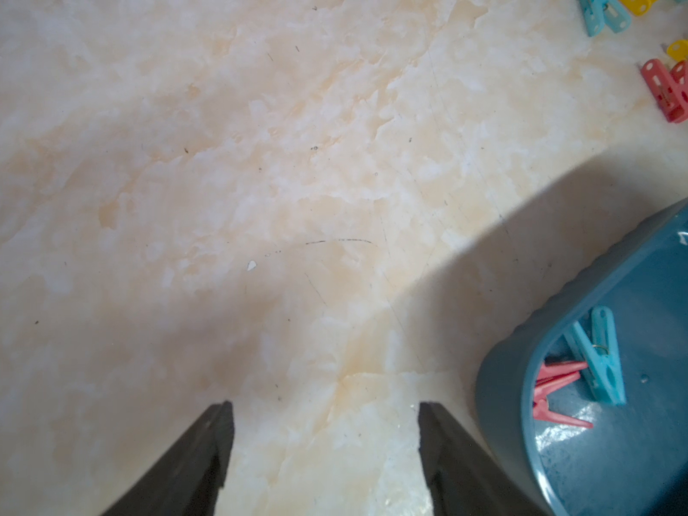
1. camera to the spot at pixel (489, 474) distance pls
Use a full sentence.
The camera sees the spot at pixel (489, 474) at a depth of 0.068 metres.
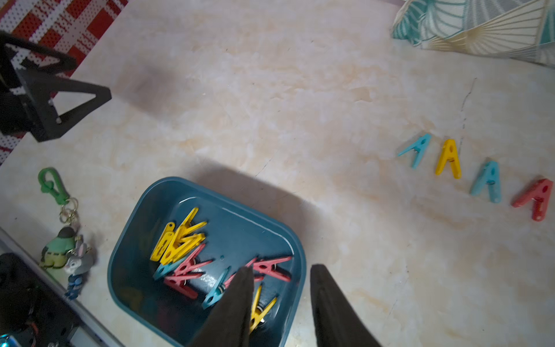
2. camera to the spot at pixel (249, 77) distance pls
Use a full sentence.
The camera sees the spot at pixel (249, 77) at a depth of 0.386 metres.
